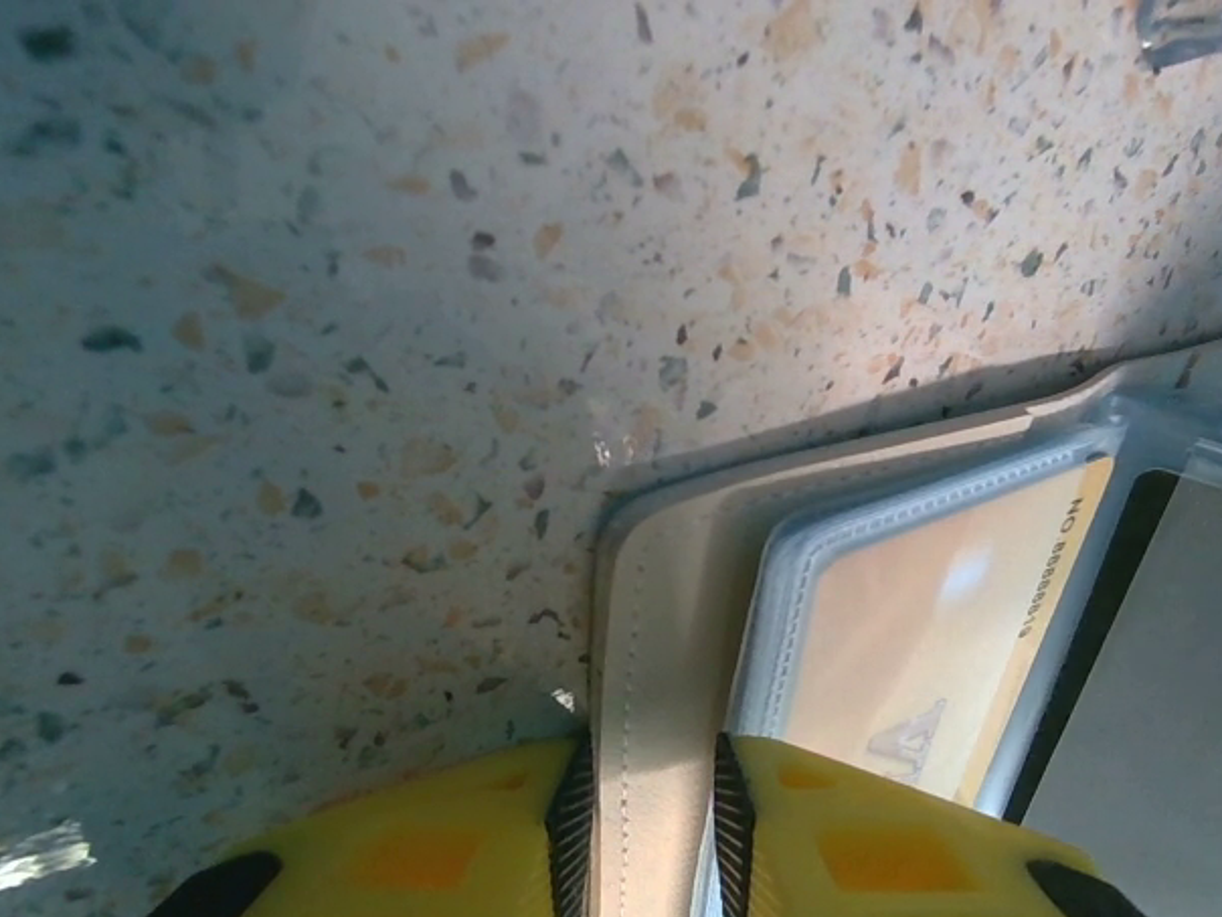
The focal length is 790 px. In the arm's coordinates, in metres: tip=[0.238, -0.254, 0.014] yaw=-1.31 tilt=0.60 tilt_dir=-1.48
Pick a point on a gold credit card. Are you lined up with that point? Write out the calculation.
Gold credit card: pixel (915, 628)
Where the gripper would land if it went straight down: (650, 772)
Gap right in the picture ≈ 0.037 m
Gap up in the picture ≈ 0.009 m
Picture right, in the arm's axes = (cos(yaw), sin(yaw)) = (cos(-1.31), sin(-1.31)) = (0.258, -0.966)
Picture up, in the arm's axes = (-sin(yaw), cos(yaw)) = (0.966, 0.258)
Move = gap right * picture right + gap up * picture up = 0.037 * (0.258, -0.966) + 0.009 * (0.966, 0.258) = (0.018, -0.033) m
New position = tip + move = (0.238, -0.254) + (0.018, -0.033) = (0.256, -0.287) m
Distance to move = sqrt(0.018^2 + (-0.033)^2) = 0.038 m
Lined up (within 0.02 m)? 0.038 >= 0.02, so no
